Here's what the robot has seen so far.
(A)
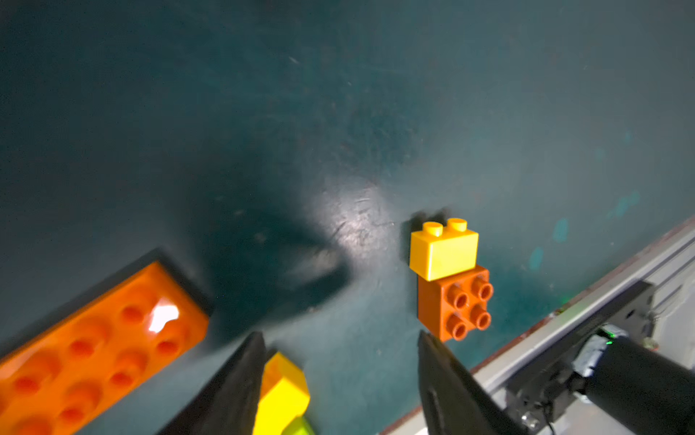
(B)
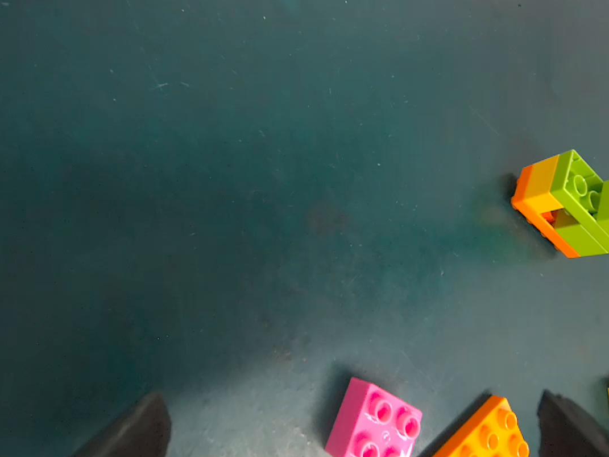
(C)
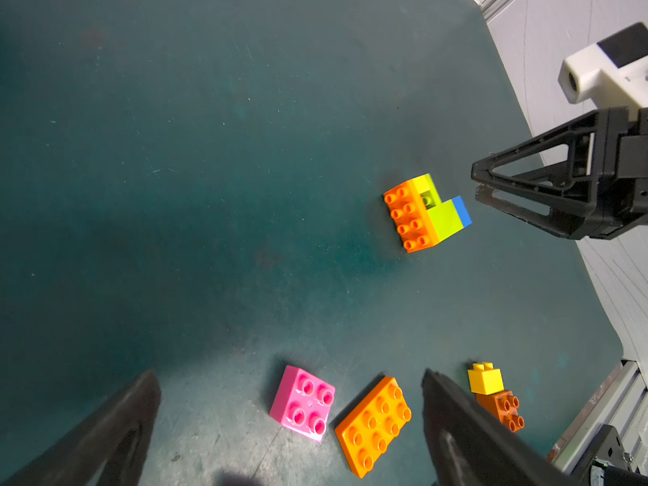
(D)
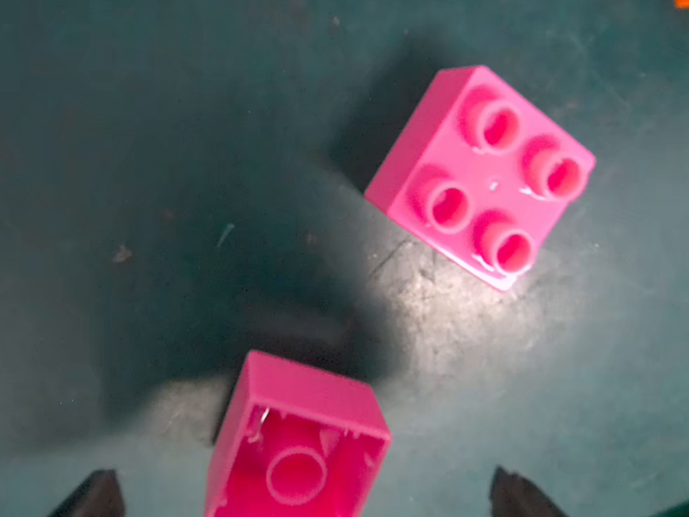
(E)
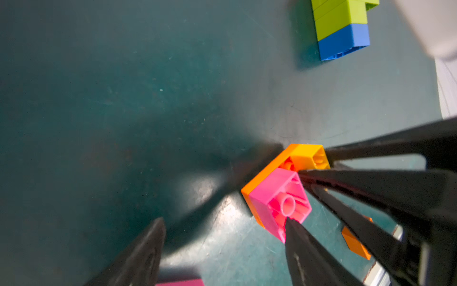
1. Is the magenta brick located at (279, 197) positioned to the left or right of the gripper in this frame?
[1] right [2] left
1
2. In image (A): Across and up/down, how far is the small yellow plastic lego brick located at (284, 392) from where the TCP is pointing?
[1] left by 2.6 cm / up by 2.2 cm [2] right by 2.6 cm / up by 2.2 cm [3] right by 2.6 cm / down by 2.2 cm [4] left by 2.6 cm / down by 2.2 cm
4
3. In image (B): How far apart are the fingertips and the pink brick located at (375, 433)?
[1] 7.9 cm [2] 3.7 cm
1
